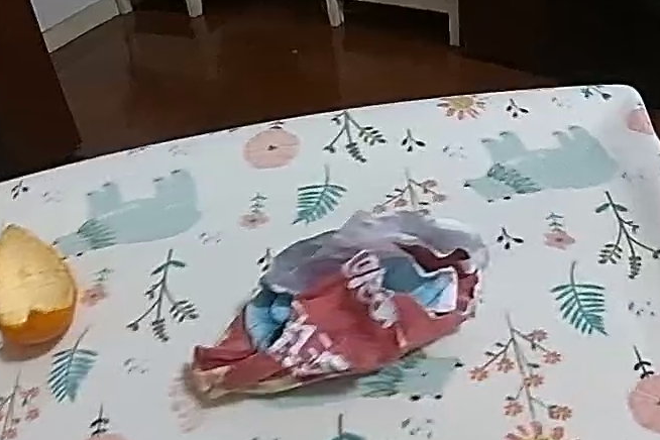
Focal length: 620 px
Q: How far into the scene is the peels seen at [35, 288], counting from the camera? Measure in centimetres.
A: 22.1 cm.
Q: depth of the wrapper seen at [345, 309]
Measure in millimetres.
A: 171 mm.
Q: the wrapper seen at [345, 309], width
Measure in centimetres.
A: 4.5 cm.
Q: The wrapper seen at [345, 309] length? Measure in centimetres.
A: 10.0 cm.
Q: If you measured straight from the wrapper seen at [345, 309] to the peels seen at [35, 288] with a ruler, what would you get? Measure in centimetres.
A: 12.5 cm.
